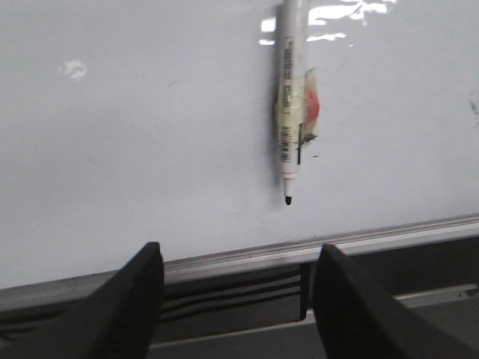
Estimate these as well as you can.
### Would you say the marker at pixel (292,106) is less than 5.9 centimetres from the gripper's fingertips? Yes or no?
no

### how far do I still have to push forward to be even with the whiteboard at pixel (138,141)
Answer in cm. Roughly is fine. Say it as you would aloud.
fifteen centimetres

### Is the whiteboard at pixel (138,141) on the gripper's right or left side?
left

